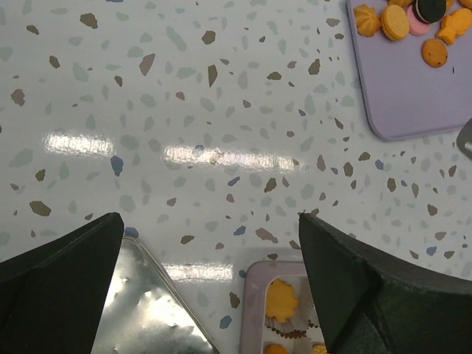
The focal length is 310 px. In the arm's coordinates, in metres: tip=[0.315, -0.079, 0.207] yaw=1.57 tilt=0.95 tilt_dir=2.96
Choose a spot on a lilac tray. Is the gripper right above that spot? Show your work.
Lilac tray: at (413, 99)
Spot straight below the gripper: (174, 205)
Error right in the image: about 0.330 m
Error up in the image: about 0.145 m
Image right, in the arm's axes = (cos(yaw), sin(yaw)) = (cos(1.57), sin(1.57)) = (0.001, 1.000)
Image up, in the arm's axes = (-sin(yaw), cos(yaw)) = (-1.000, 0.001)
Move = error right * image right + error up * image up = 0.330 * (0.001, 1.000) + 0.145 * (-1.000, 0.001) = (-0.145, 0.330) m
Goal = tip + move = (0.315, -0.079) + (-0.145, 0.330) = (0.170, 0.251) m
Length of the move = sqrt((-0.145)^2 + 0.330^2) = 0.360 m
Lined up (within 0.02 m)? 0.360 >= 0.02, so no
